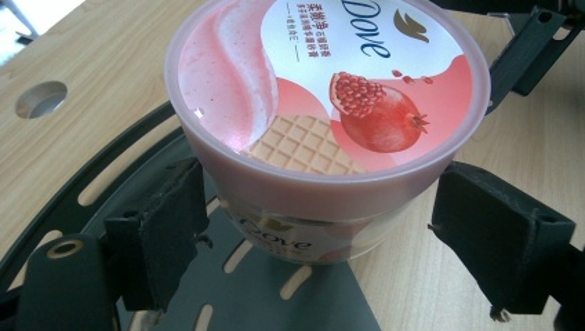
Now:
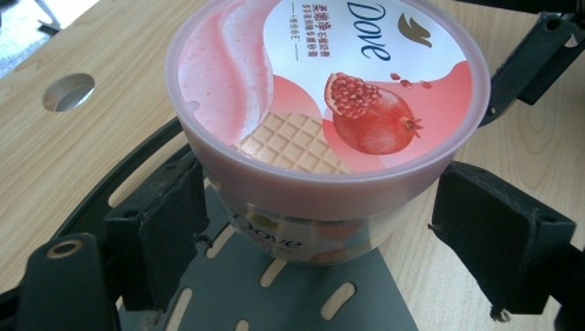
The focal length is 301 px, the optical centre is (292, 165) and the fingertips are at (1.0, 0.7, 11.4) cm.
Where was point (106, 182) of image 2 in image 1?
[73, 182]
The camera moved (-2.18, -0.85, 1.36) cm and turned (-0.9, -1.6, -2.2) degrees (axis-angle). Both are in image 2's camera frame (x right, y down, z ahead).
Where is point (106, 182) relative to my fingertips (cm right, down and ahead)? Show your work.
In image 1: (73, 182)
Lens distortion: small
Corrected for the turn = (73, 182) rotated by (0.9, 1.6, 2.2) degrees = (85, 169)
Shift in x = 85 - 106 = -21 px
Pixels from centre = 85 - 292 = -207 px
Depth = (focal length * move right - pixels from centre * move ahead) / shift = (301 * (-2.18) - (-207) * 1.36) / (-21) = (-656.18 - (-281.52)) / (-21) = -374.66 / (-21) = 17.8 cm
Right of the camera = (x - centre x) * depth / focal length = (106 - 292) * 17.8 / 301 = -11.0 cm
Down from the camera = (y - centre y) * depth / focal length = (182 - 165) * 17.8 / 301 = 1.0 cm
From the fingertips = (right, down, depth) - fingertips = (-11.0, 1.0, 17.8) - (1.0, 0.7, 11.4) = (-12.0, 0.3, 6.4) cm
Is that point where the fingertips would close? no
